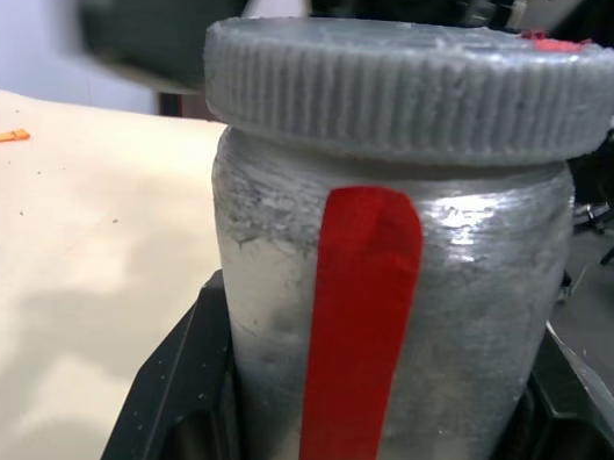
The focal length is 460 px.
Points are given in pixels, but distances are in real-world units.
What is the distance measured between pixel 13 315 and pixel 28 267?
5.0 cm

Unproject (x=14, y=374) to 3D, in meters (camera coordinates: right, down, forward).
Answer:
(-0.154, 0.077, 0.240)

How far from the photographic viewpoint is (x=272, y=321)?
0.06 metres

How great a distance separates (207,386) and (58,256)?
320 millimetres

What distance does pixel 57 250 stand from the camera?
338mm

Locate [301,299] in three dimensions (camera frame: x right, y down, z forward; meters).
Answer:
(-0.001, 0.008, 0.054)

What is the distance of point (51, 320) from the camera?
0.911ft

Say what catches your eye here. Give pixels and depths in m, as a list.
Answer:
- silvery-grey jar (409,315): 0.052 m

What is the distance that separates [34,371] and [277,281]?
0.25m

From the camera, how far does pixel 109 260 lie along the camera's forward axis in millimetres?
329

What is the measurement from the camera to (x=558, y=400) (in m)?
0.06

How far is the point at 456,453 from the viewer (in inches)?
2.31

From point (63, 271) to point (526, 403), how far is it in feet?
1.07

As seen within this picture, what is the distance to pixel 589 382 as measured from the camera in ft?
0.20

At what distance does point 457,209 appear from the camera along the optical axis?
0.05m
